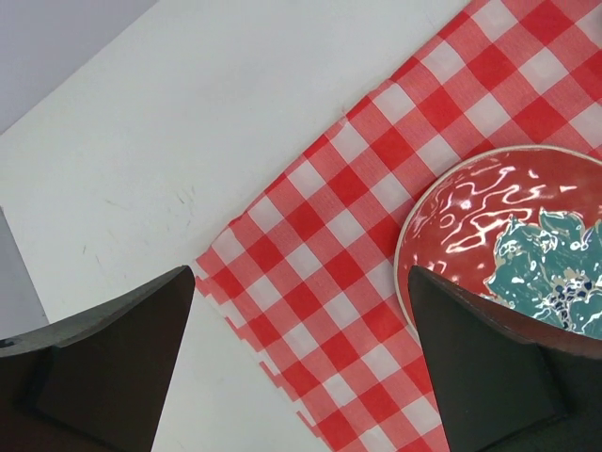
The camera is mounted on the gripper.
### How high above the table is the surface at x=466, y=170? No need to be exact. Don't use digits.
two centimetres

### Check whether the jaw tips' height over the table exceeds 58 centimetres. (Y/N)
N

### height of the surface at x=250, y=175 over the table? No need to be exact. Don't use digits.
zero centimetres

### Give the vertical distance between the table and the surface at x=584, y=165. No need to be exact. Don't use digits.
two centimetres

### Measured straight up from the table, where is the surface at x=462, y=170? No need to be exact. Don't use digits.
two centimetres

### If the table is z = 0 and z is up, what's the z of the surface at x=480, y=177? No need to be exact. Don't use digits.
two centimetres

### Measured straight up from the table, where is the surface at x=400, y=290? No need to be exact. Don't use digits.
two centimetres

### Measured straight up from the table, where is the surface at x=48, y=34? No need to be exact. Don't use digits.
six centimetres

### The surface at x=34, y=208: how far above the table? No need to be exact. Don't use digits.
zero centimetres

